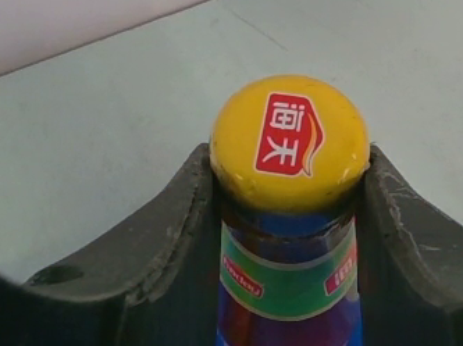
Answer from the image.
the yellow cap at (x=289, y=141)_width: 3.2 centimeters.
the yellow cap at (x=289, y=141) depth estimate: 12.0 centimeters.
